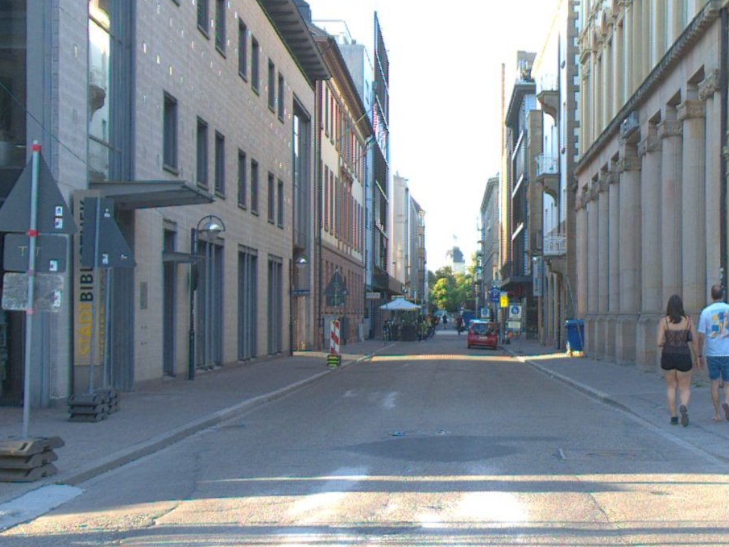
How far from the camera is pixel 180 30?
2999cm

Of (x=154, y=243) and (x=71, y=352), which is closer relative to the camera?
(x=71, y=352)

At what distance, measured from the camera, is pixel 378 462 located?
1314cm

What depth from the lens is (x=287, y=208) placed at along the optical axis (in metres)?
48.6

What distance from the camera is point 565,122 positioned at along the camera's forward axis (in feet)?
201

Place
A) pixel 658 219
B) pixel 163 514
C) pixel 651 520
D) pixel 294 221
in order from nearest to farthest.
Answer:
pixel 651 520
pixel 163 514
pixel 658 219
pixel 294 221

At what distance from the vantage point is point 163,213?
28.2 meters

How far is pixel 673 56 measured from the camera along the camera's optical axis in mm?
28586

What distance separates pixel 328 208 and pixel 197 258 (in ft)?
115

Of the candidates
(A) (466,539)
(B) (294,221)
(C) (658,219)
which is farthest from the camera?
(B) (294,221)

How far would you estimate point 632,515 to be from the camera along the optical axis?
9.34m

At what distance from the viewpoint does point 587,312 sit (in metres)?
48.6

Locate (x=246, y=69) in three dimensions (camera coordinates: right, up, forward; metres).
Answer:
(-3.48, 5.79, 39.49)

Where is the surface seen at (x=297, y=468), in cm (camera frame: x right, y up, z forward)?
(-65, -181, 1279)

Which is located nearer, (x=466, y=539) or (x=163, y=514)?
(x=466, y=539)

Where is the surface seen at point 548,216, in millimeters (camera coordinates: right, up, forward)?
(9892, 2930, 69257)

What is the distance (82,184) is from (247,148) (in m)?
17.5

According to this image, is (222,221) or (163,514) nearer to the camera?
(163,514)

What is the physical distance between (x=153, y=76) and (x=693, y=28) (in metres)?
11.1

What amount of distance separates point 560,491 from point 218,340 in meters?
25.4

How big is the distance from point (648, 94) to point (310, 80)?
2679cm

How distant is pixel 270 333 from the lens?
45793 mm

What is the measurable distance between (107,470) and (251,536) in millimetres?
5399
